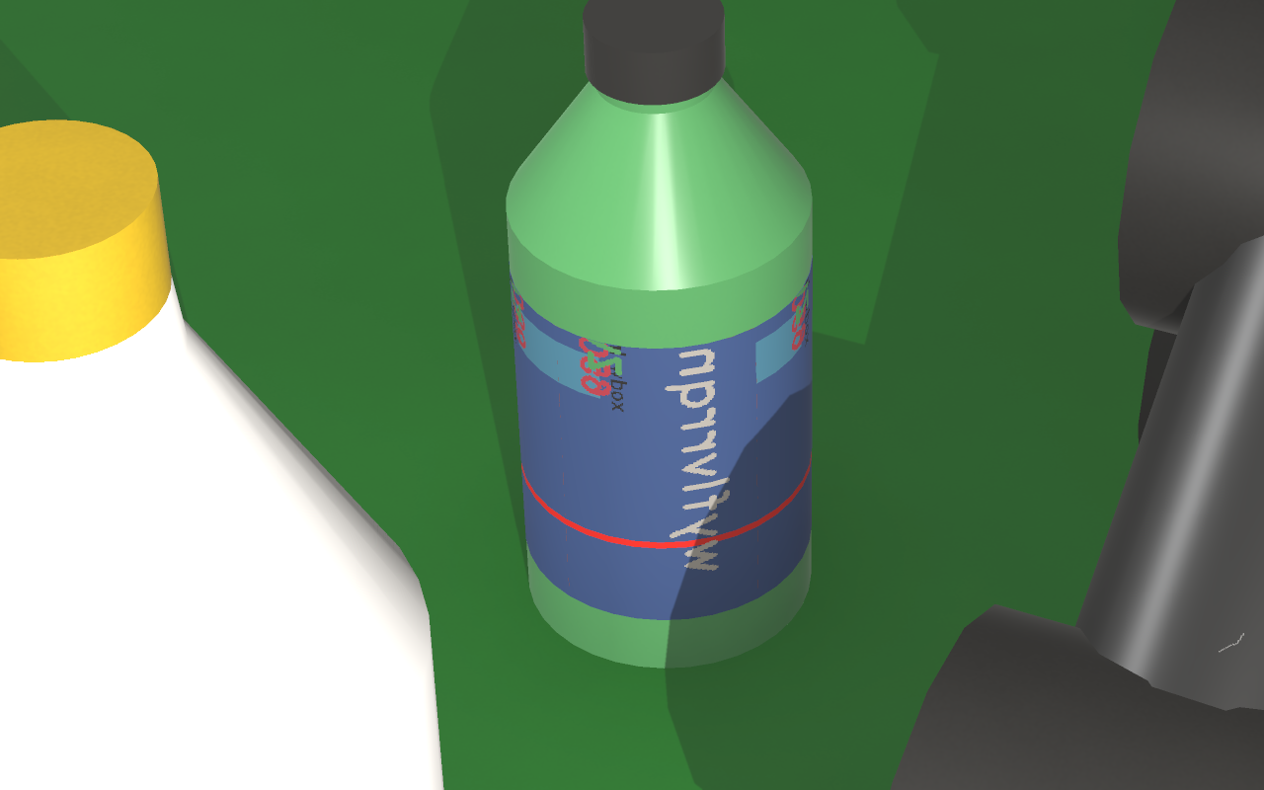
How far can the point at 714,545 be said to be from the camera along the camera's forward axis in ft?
2.662

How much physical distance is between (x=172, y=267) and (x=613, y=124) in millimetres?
230

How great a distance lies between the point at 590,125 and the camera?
2.521 ft

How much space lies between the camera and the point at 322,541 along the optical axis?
0.479 m

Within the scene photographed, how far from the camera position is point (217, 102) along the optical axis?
40.21 inches

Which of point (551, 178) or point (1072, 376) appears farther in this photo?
point (1072, 376)

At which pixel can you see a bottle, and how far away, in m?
(663, 351), 0.775 m

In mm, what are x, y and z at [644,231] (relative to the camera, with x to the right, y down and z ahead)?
(3, -35, 764)

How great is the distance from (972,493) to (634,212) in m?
0.154

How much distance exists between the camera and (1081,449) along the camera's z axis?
2.921ft

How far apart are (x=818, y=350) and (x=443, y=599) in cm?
13.1

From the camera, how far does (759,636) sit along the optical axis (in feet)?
2.743

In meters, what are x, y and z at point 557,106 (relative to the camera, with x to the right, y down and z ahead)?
(-0.021, -0.081, 1.015)

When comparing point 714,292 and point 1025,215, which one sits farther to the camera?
point 1025,215

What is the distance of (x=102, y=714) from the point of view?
0.459 meters

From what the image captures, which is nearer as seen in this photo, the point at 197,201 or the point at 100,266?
the point at 100,266

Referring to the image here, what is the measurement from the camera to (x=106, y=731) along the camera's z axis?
0.460 metres
